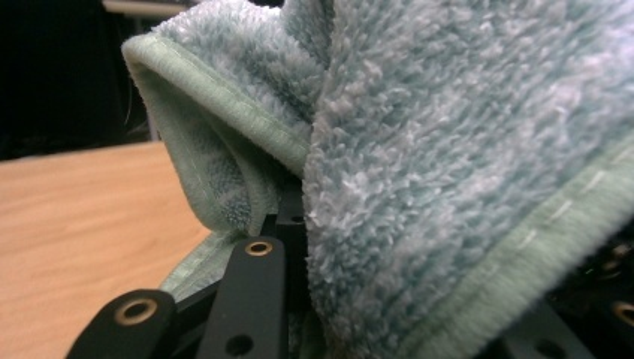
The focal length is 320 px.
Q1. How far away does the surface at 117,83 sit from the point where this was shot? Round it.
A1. 141 cm

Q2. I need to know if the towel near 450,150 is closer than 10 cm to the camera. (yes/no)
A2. Yes

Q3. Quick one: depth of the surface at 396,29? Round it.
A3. 6 cm

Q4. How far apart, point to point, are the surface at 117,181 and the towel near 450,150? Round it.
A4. 44 cm

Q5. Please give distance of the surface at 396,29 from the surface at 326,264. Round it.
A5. 5 cm

